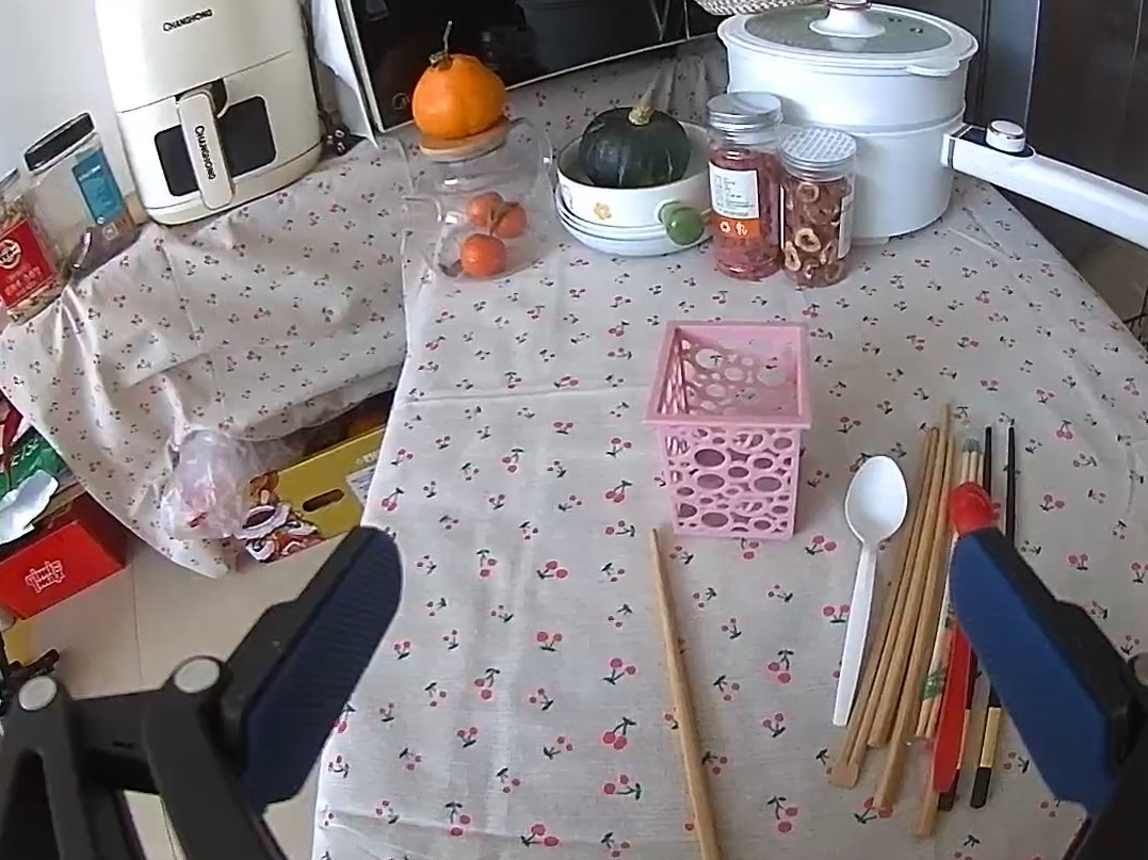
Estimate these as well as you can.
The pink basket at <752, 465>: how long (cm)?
11.6
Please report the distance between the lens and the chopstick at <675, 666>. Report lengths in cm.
29.6
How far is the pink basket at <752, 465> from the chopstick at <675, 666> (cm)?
10.8
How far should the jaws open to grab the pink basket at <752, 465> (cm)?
6.8
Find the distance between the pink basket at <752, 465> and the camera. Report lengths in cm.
31.5
